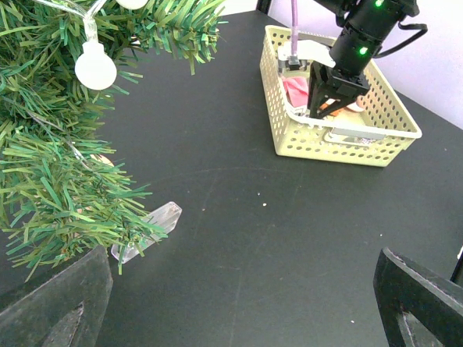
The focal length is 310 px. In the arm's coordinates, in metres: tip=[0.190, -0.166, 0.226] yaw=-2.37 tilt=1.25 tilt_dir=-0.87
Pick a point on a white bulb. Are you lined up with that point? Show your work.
White bulb: pixel (95, 68)
Where the gripper would land if lowered vertically: below the picture
Error right in the picture ≈ -0.066 m
Error up in the picture ≈ 0.070 m
Picture right, in the arm's axes = (cos(yaw), sin(yaw)) = (cos(-2.37), sin(-2.37)) = (-0.717, -0.697)
Picture up, in the arm's axes = (-sin(yaw), cos(yaw)) = (0.697, -0.717)
Move = error right × picture right + error up × picture up = -0.066 × (-0.717, -0.697) + 0.070 × (0.697, -0.717) = (0.096, -0.004) m
New position = tip + move = (0.190, -0.166) + (0.096, -0.004) = (0.286, -0.170) m
Length of the move = √(0.096² + (-0.004)²) = 0.096 m
Lined up (within 0.02 m)? 0.096 ≥ 0.02, so no
